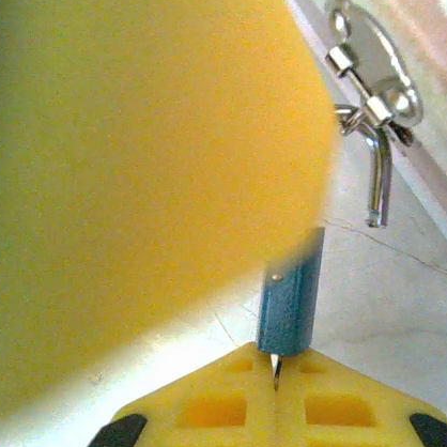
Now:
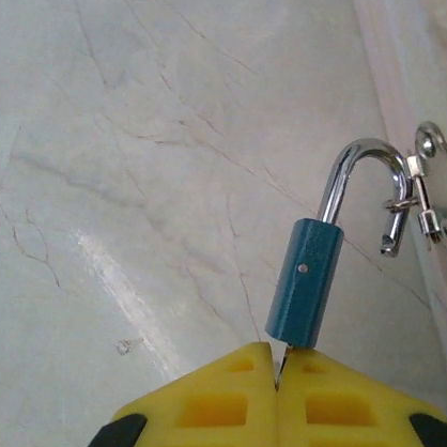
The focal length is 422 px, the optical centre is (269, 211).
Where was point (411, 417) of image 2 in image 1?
on the gripper
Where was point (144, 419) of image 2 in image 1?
on the gripper
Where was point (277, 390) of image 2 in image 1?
on the gripper
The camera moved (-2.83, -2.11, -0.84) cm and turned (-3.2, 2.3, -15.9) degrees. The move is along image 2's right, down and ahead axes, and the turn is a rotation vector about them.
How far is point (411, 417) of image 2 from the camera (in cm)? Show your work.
Match in image 1: it moves with the camera, so can't triangulate
Estimated depth: about 6.3 cm
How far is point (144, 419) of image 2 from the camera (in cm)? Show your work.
Match in image 1: it moves with the camera, so can't triangulate
Estimated depth: about 6.4 cm
